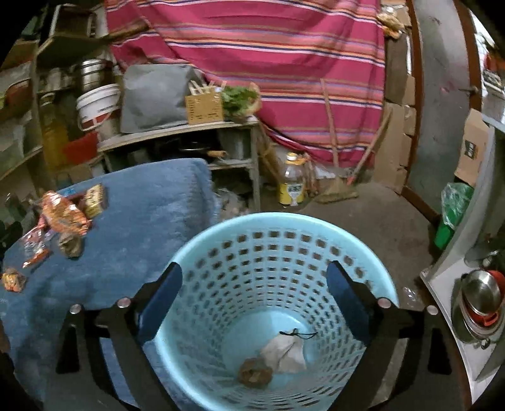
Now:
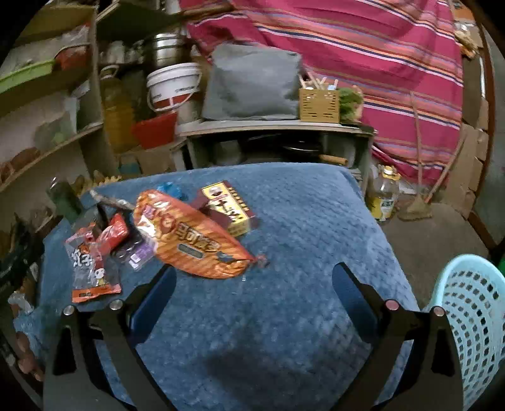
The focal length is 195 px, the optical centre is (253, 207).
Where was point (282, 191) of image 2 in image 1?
[131, 184]
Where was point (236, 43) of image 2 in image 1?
[147, 60]
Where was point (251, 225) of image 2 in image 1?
[102, 207]
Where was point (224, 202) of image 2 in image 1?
[93, 196]
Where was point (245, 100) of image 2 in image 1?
[147, 113]
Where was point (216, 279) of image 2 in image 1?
[75, 238]
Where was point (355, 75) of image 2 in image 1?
[258, 73]
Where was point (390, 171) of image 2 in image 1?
[294, 157]
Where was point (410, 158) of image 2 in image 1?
[324, 143]
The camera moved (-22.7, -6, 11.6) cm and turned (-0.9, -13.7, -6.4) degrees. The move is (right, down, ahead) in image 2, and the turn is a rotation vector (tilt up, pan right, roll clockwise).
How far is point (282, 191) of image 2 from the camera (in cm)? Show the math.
Match in image 1: (131, 184)
Lens distortion: too large to triangulate
Depth ≈ 32.6 cm
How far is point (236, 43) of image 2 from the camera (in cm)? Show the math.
Match in image 1: (147, 60)
Lens distortion: too large to triangulate
Depth ≈ 74.0 cm
